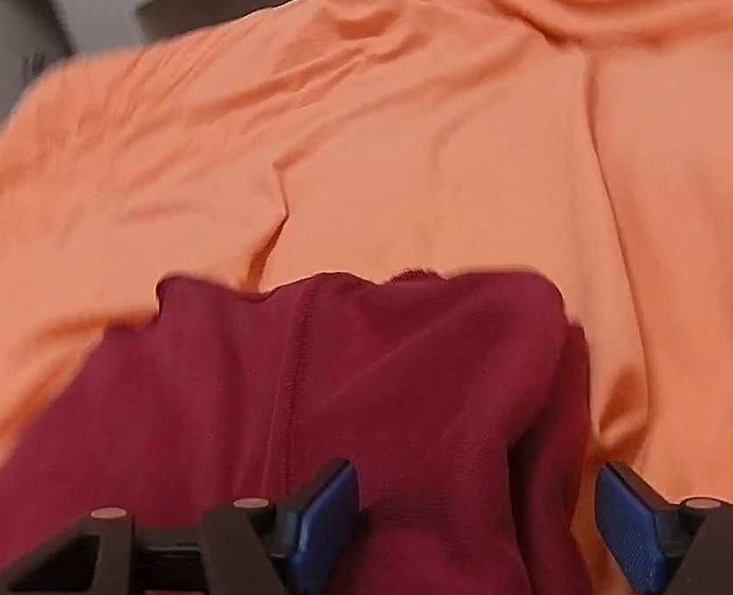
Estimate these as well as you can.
Q1. What's the distance to the surface at [254, 203] from the camera position in cm? A rough figure will do.
A1. roughly 51 centimeters

Q2. Depth of the surface at [732, 317] from the viewer in cm? A rough figure will do.
A2. roughly 22 centimeters

Q3. Camera distance of the surface at [216, 58] in cm? A rough figure will do.
A3. roughly 102 centimeters

Q4. is the surface at [510, 165] further away than 21 centimeters from cam
A4. yes

Q5. i need the depth for the surface at [114, 196]
I need it in cm. A rough figure will do.
A5. roughly 75 centimeters

Q6. Where along the depth axis is the surface at [370, 398], counting from the camera in cm? A rough figure will do.
A6. roughly 18 centimeters

Q7. Say the depth of the surface at [225, 42]. I need it in cm. A rough figure will do.
A7. roughly 104 centimeters

